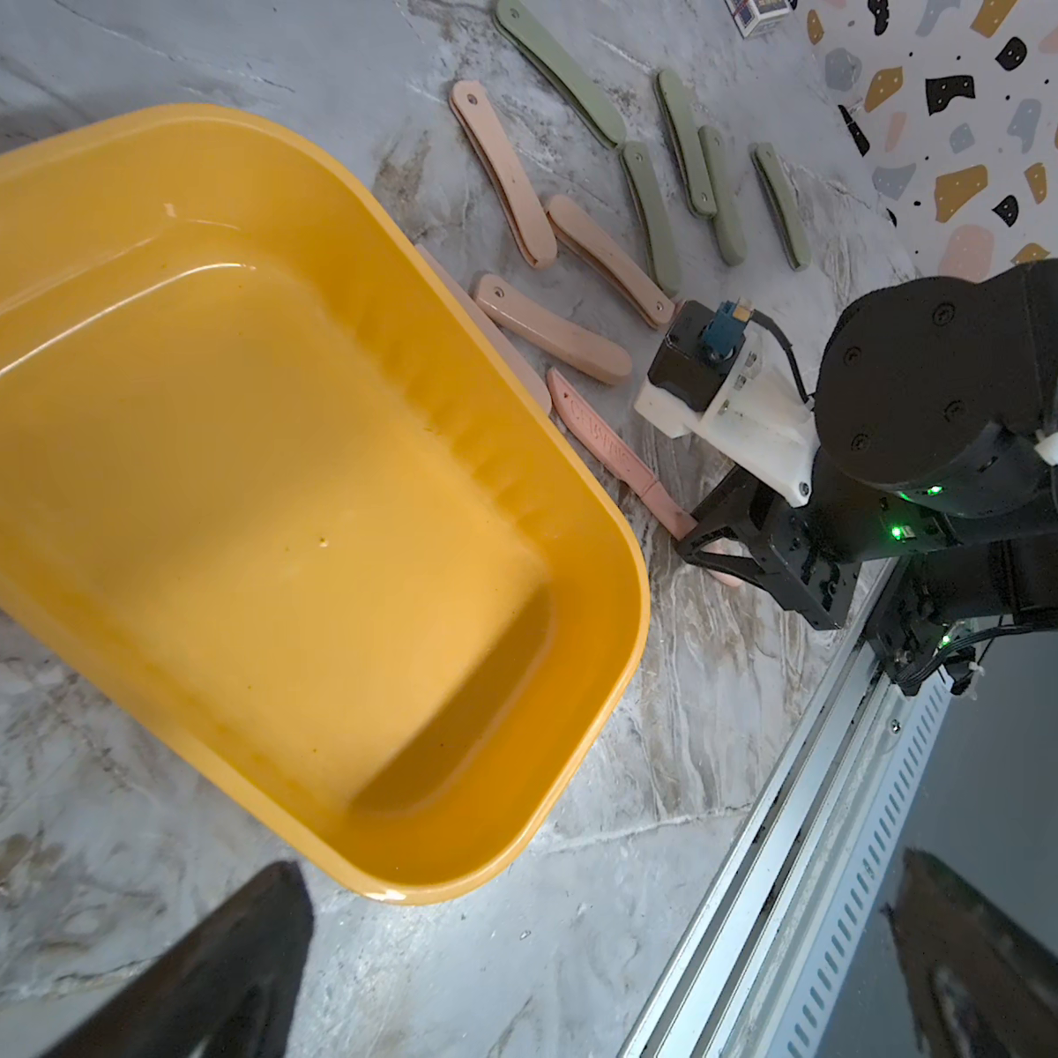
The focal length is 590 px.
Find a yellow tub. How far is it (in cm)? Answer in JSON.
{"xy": [131, 354], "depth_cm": 21.8}
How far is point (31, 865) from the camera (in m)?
0.188
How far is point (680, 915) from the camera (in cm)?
32.4
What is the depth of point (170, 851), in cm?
20.7
